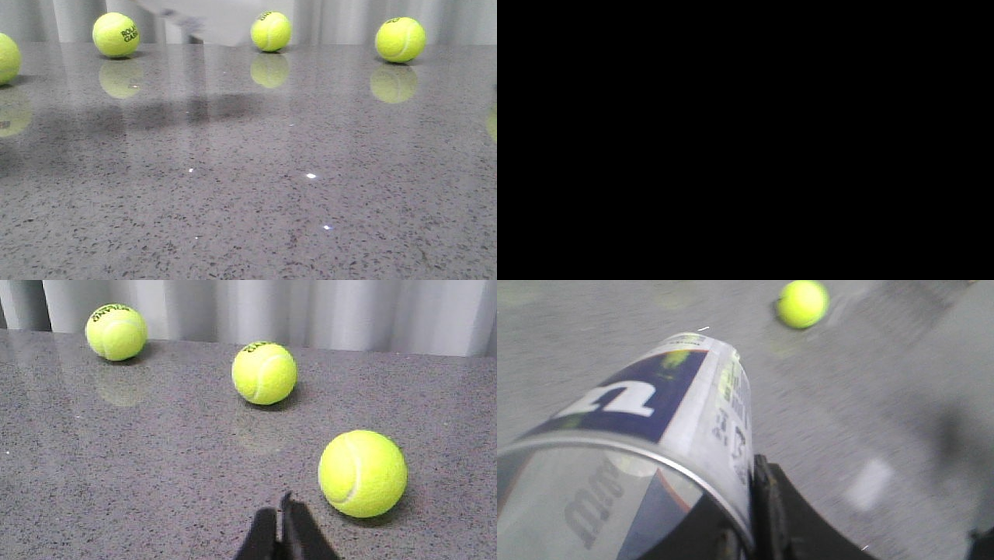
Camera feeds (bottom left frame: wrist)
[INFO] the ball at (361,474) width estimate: 6.8cm
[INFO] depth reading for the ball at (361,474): 36.5cm
